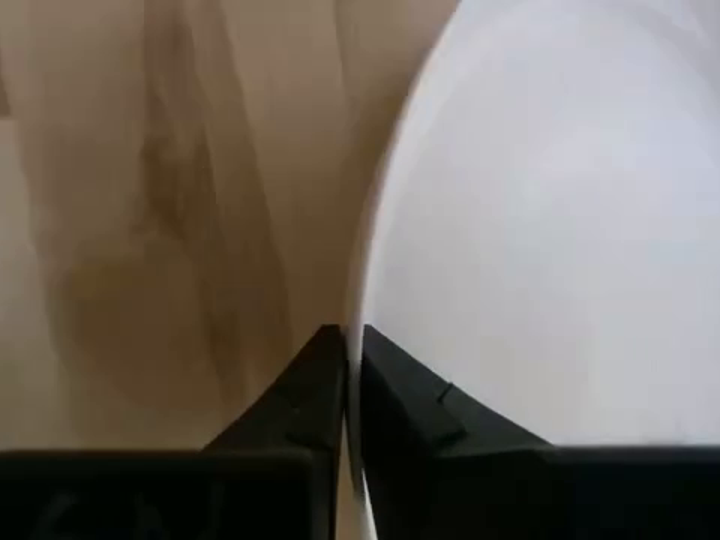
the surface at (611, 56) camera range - 14.5 cm
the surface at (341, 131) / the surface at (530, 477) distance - 12.9 cm
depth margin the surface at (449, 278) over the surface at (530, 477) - 8.4 cm
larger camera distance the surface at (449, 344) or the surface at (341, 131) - The surface at (341, 131)
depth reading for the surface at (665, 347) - 17.5 cm
